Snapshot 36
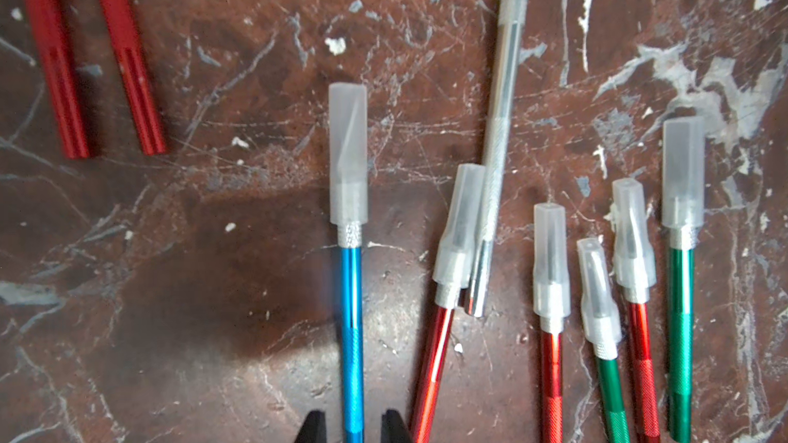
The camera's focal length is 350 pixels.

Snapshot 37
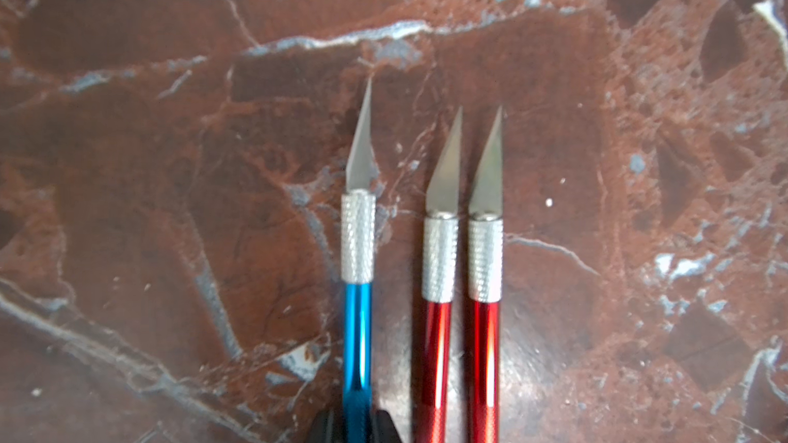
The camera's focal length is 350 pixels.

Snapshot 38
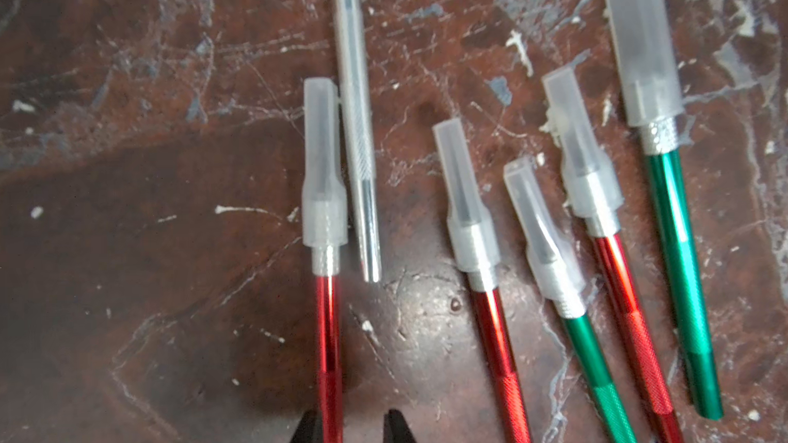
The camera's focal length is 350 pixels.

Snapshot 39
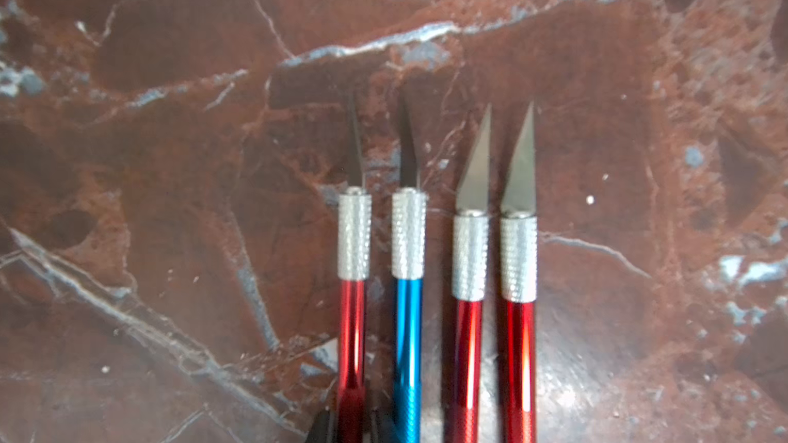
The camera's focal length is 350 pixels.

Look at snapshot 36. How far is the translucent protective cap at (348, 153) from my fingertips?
74 millimeters
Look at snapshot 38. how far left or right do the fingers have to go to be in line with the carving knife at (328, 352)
left 7 millimeters
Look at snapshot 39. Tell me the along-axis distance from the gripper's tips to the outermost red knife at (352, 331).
7 millimeters
